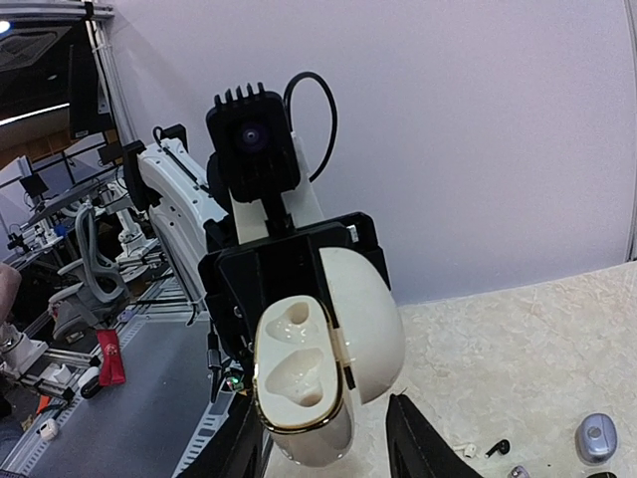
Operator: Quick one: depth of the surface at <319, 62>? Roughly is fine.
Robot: 0.50 m
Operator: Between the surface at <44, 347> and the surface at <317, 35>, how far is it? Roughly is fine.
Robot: 1.04 m
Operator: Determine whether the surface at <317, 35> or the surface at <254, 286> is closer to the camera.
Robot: the surface at <254, 286>
